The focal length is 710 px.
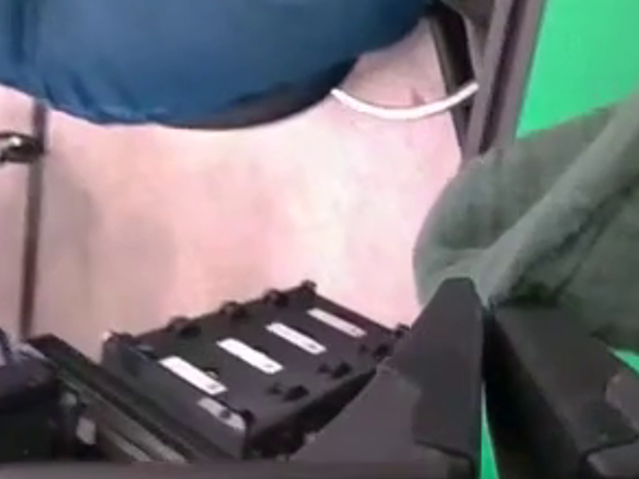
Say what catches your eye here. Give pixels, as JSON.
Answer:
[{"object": "shirt", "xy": [467, 243]}]

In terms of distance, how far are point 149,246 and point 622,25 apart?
1690mm

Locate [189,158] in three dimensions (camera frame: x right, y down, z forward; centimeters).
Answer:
(-29.4, -18.9, 168.2)

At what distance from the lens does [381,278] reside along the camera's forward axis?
4.484ft

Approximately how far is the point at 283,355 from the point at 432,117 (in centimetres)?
85.4

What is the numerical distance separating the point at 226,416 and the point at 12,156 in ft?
5.998

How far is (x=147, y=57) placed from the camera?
0.532m

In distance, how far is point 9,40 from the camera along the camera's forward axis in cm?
60.5

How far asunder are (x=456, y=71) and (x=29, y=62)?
0.661m

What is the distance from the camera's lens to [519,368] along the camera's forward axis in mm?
79

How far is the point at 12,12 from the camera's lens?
0.584m

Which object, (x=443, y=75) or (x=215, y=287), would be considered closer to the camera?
(x=443, y=75)

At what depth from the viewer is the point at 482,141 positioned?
0.868 feet

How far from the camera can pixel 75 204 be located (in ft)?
6.576

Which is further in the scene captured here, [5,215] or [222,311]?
[5,215]

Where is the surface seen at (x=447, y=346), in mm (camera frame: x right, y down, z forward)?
(14, 11, 76)

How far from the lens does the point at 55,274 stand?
6.976 feet
